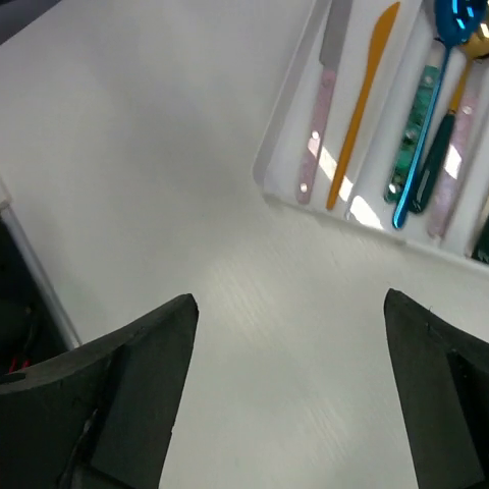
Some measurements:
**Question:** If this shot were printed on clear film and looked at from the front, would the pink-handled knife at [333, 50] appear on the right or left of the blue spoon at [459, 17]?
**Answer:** left

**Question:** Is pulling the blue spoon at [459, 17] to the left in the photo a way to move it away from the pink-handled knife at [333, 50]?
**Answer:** no

